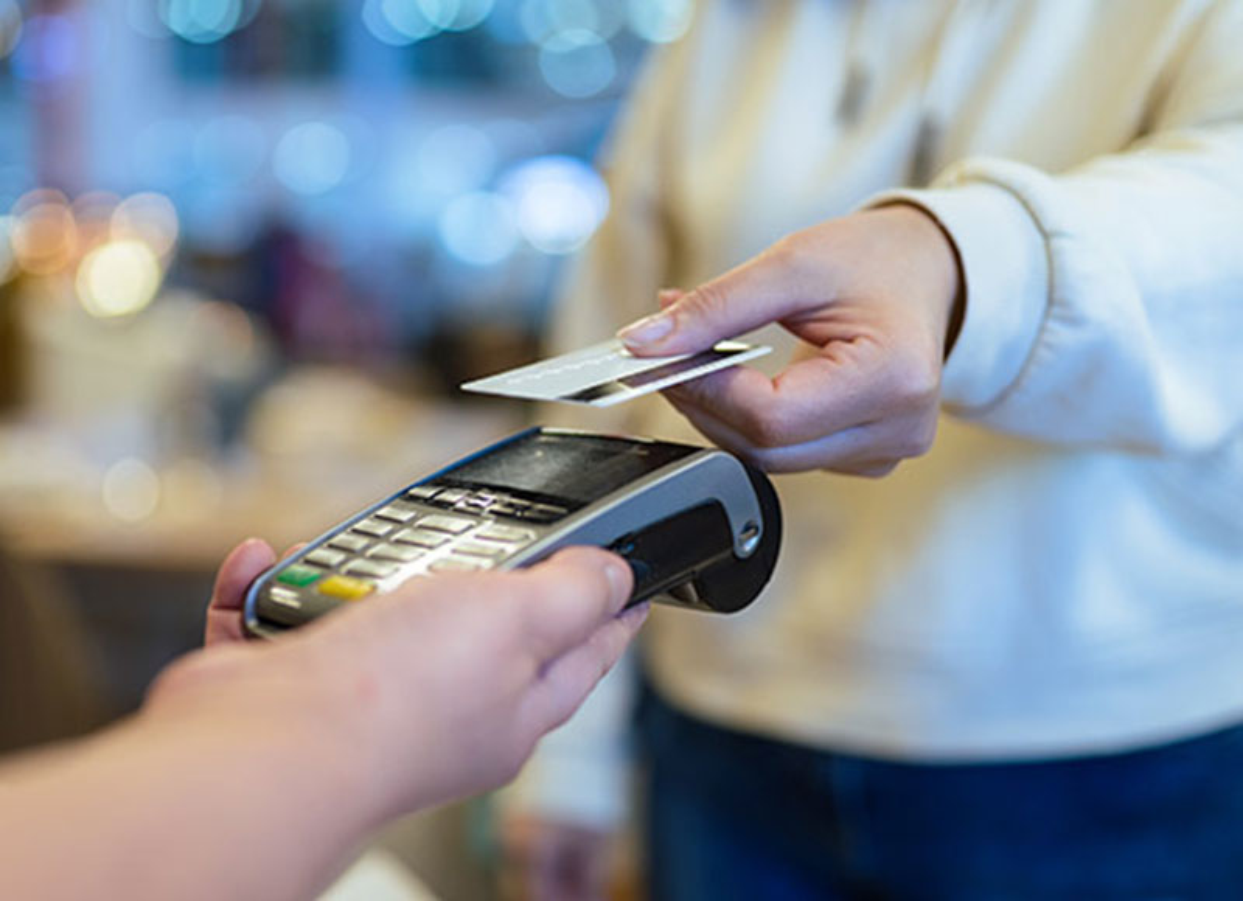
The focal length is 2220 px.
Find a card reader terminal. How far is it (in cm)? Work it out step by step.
Position in the image: (543, 513)
Edges: (258, 578), (776, 499)
Size in pixels = √((776 − 258)² + (578 − 499)²) = 524 px
True size ≈ 13.9 cm
Distance from the camera = focal length × true size ÷ size in pixels = 2220 × 13.9 ÷ 524 = 58.9 cm
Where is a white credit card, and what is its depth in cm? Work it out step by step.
Position in the image: (611, 373)
Edges: (465, 389), (769, 348)
Size in pixels = √((769 − 465)² + (389 − 348)²) = 307 px
True size ≈ 8.3 cm
Distance from the camera = focal length × true size ÷ size in pixels = 2220 × 8.3 ÷ 307 = 60.0 cm
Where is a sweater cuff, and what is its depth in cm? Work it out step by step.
Position in the image: (988, 286)
Edges: (978, 182), (999, 396)
Size in pixels = √((999 − 978)² + (396 − 182)²) = 215 px
True size ≈ 6.2 cm
Distance from the camera = focal length × true size ÷ size in pixels = 2220 × 6.2 ÷ 215 = 64.0 cm
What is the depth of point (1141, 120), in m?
0.756
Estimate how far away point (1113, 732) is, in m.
0.823
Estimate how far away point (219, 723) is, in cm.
47.3
